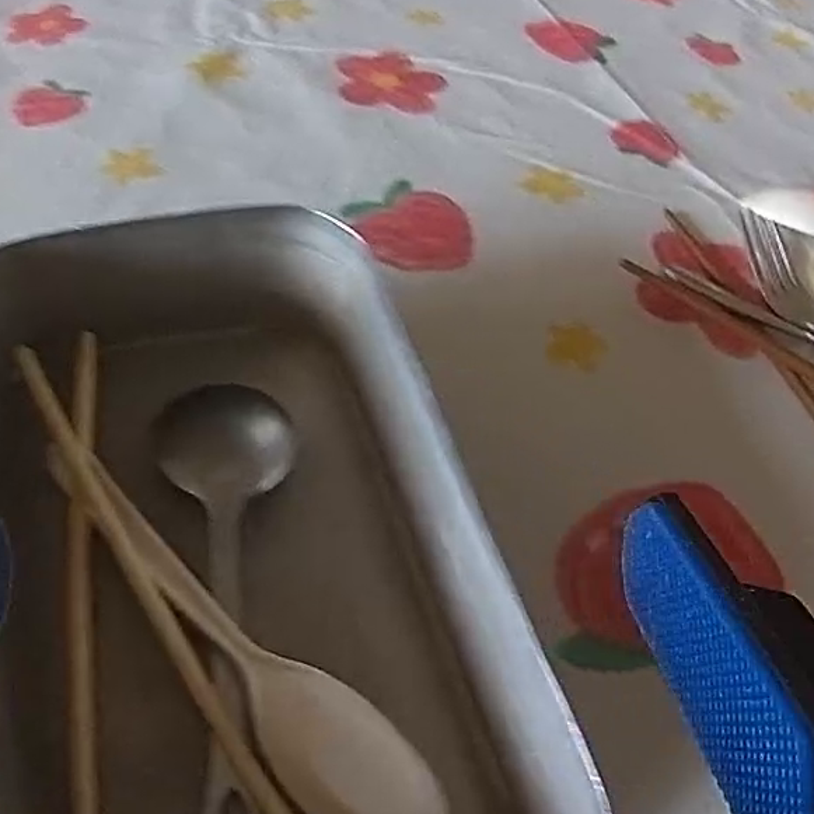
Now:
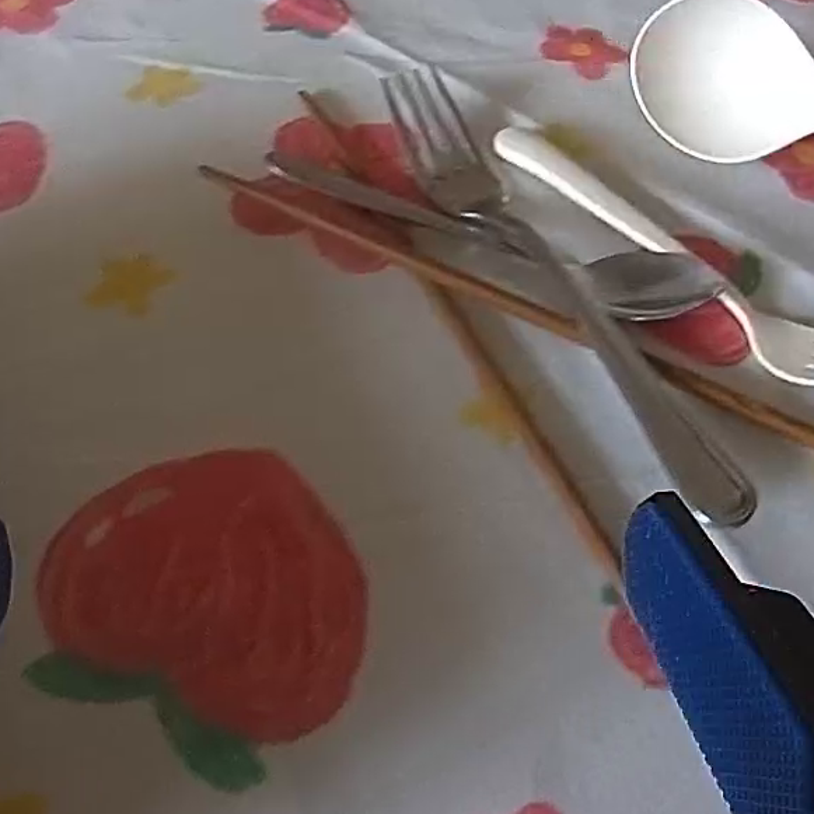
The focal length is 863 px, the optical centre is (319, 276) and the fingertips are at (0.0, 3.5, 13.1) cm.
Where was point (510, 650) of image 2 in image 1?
out of view
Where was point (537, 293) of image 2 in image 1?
out of view
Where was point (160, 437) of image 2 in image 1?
[628, 469]
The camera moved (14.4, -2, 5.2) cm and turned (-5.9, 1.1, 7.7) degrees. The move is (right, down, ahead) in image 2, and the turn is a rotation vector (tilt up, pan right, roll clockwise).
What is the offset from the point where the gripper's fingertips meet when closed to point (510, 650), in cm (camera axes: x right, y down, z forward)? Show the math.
In image 1: out of view, so can't triangulate
Depth ≈ 18.3 cm
Right of the camera ≈ 4.4 cm
Down from the camera ≈ 8.7 cm
Offset = (right, down, depth) − fingertips = (4.4, 8.7, 18.3) − (0.0, 3.5, 13.1) = (4.4, 5.2, 5.2) cm
Between the fingers? no
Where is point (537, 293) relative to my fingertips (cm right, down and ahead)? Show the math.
In image 1: out of view, so can't triangulate
Depth ≈ 24.9 cm
Right of the camera = (x − centre x) × depth / focal length = (537 − 319) × 24.9 / 863 = 6.3 cm
Down from the camera = (y − centre y) × depth / focal length = (293 − 276) × 24.9 / 863 = 0.5 cm
Offset = (right, down, depth) − fingertips = (6.3, 0.5, 24.9) − (0.0, 3.5, 13.1) = (6.3, -3.0, 11.8) cm
Between the fingers? no
